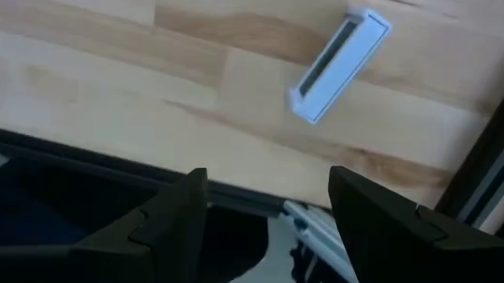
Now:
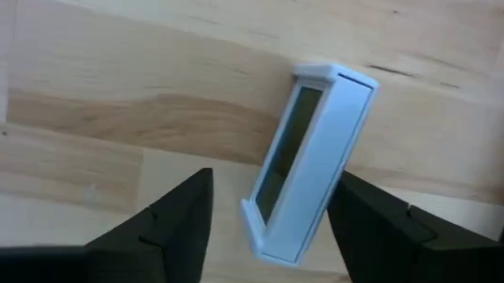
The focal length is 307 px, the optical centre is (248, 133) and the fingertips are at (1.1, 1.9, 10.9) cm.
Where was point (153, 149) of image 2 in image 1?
[235, 48]
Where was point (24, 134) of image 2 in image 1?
[163, 33]
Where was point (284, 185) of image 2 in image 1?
[315, 80]
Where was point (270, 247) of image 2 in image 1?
[301, 109]
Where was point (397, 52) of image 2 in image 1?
out of view
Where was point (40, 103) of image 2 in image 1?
[172, 14]
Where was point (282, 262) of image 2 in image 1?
[306, 119]
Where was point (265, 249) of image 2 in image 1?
[298, 109]
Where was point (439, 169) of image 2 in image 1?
[436, 81]
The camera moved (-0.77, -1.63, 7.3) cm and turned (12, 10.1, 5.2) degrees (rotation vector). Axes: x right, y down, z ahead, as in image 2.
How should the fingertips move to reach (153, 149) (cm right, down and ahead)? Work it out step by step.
Match in image 1: (235, 48)
Lens distortion: small
Corrected for the turn = (235, 48) rotated by (-12, -10.1, -5.2) degrees = (176, 117)
Parallax in y = 117 - 149 = -32 px
Pixels from centre = 117 - 133 = -16 px
Depth = (focal length · move down - pixels from centre · move ahead) / parallax = (307 · (-1.63) - (-16) · 7.3) / (-32) = (-500.41 - (-116.8)) / (-32) = -383.61 / (-32) = 12.0 cm
Right of the camera = (x - centre x) · depth / focal length = (153 - 248) · 12.0 / 307 = -3.7 cm
Down from the camera = (y - centre y) · depth / focal length = (149 - 133) · 12.0 / 307 = 0.6 cm
From the fingertips = (right, down, depth) - fingertips = (-3.7, 0.6, 12.0) - (1.1, 1.9, 10.9) = (-4.8, -1.3, 1.1) cm
Would the fingertips close on that exact spot? maybe
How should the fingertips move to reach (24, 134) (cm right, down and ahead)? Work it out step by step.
Match in image 1: (163, 33)
Lens distortion: small
Corrected for the turn = (163, 33) rotated by (-12, -10.1, -5.2) degrees = (100, 107)
Parallax in x = 100 - 24 = 76 px
Pixels from centre = 100 - 248 = -148 px
Depth = (focal length · move right - pixels from centre · move ahead) / parallax = (307 · (-0.77) - (-148) · 7.3) / 76 = (-236.39 - (-1080.4)) / 76 = 844.01 / 76 = 11.1 cm
Right of the camera = (x - centre x) · depth / focal length = (24 - 248) · 11.1 / 307 = -8.1 cm
Down from the camera = (y - centre y) · depth / focal length = (134 - 133) · 11.1 / 307 = 0.0 cm
From the fingertips = (right, down, depth) - fingertips = (-8.1, 0.0, 11.1) - (1.1, 1.9, 10.9) = (-9.2, -1.9, 0.2) cm
Would the fingertips close on that exact spot? no
